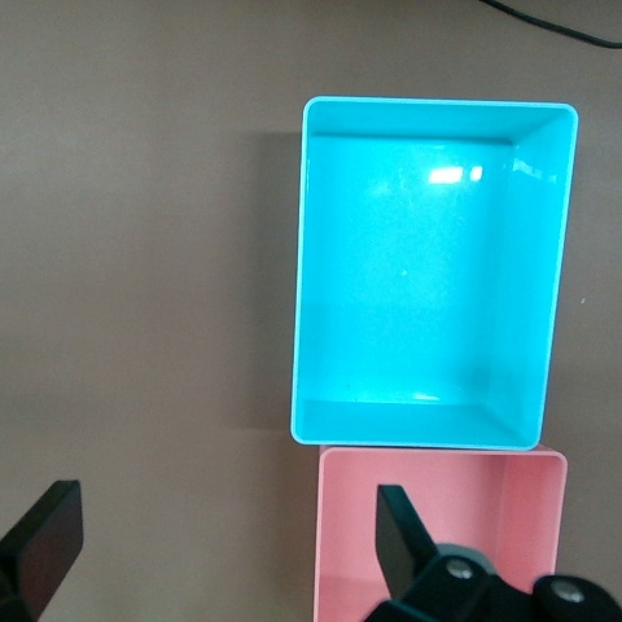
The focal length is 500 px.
Would a gripper starting at the left edge of the image have less or more risk of hitting the pink bin located at [491, 502] than one at the right edge?
Answer:
Less.
Cutting the print down the middle and keeping only the left piece, would you still have most of the blue bin located at [434, 201]?
Answer:
No.
